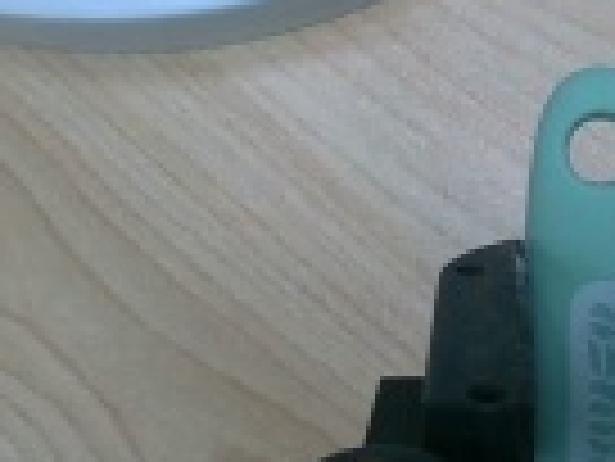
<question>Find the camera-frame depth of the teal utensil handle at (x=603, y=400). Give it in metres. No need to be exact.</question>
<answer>About 0.10 m from the camera.</answer>
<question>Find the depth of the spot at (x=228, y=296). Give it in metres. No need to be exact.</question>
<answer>About 0.16 m from the camera.</answer>
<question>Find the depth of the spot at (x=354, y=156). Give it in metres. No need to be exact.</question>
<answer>About 0.16 m from the camera.</answer>
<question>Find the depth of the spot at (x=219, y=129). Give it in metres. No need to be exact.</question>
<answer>About 0.17 m from the camera.</answer>
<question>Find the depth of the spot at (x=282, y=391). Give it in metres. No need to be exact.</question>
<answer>About 0.16 m from the camera.</answer>
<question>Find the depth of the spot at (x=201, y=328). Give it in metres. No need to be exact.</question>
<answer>About 0.16 m from the camera.</answer>
